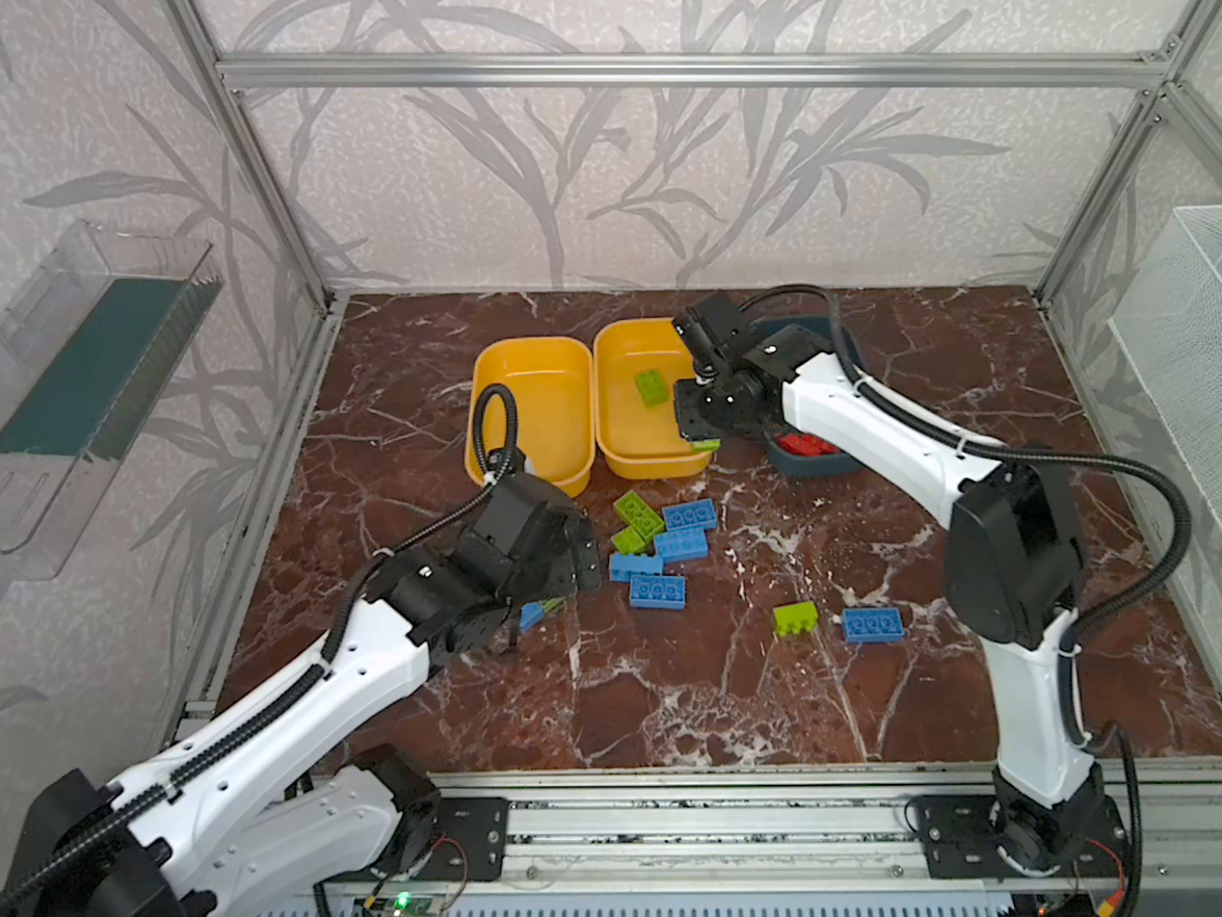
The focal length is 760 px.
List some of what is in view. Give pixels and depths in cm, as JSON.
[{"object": "blue lego", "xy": [692, 515], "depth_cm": 95.9}, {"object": "blue lego", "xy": [678, 544], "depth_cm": 93.8}, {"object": "left circuit board with wires", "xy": [402, 915], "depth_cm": 72.4}, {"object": "green lego", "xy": [641, 523], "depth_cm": 95.3}, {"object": "blue lego", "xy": [644, 593], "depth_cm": 90.2}]
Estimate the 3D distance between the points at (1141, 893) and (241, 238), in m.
1.273
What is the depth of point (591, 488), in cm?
100.6
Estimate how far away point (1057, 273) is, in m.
1.217
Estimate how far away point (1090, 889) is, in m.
0.725
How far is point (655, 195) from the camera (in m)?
1.136
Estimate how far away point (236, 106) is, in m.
0.981
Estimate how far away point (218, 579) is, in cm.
97.9
